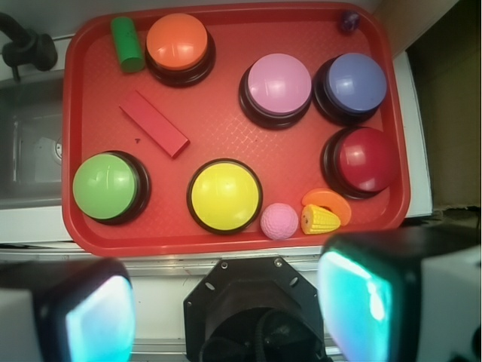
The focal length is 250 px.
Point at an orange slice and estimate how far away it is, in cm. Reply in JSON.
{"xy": [328, 202], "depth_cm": 28.9}
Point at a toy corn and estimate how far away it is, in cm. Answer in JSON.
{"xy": [319, 219], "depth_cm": 27.9}
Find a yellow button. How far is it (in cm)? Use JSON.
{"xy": [224, 196], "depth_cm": 26.7}
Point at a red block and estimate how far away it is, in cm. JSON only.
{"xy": [153, 124], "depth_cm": 29.9}
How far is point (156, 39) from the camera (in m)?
0.28
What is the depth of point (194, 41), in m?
0.28
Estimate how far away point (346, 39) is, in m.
0.32
